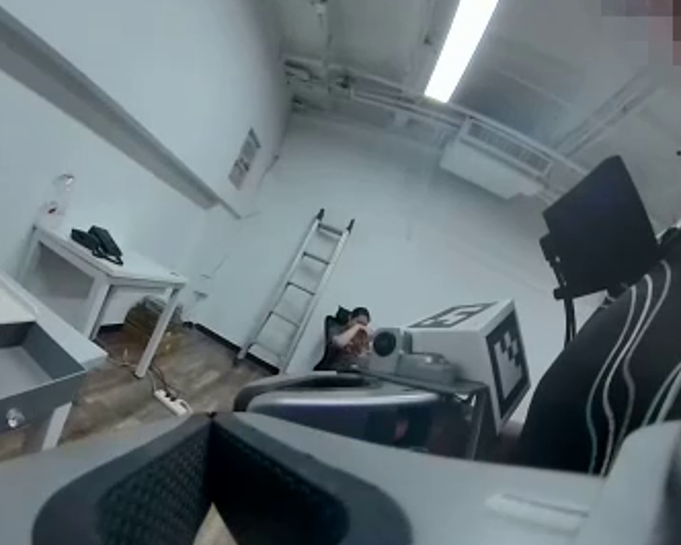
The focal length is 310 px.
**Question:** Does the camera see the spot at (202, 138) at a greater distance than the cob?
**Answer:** Not in the image

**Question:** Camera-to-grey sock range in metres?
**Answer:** Not in the image

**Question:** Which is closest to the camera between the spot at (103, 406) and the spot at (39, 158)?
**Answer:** The spot at (39, 158)

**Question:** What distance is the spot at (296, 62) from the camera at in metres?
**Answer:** 2.84 m

